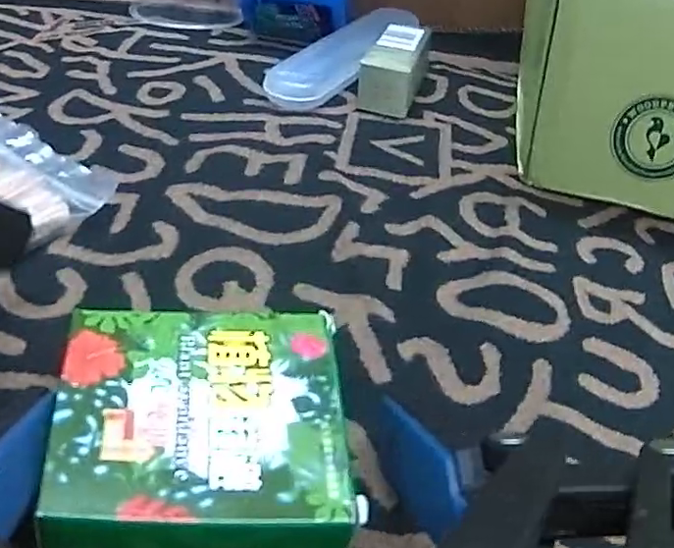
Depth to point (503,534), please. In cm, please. 7.5
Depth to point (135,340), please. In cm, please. 13.9
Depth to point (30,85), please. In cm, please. 29.6
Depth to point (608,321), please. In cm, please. 21.6
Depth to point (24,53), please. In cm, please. 32.5
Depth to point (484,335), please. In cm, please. 20.4
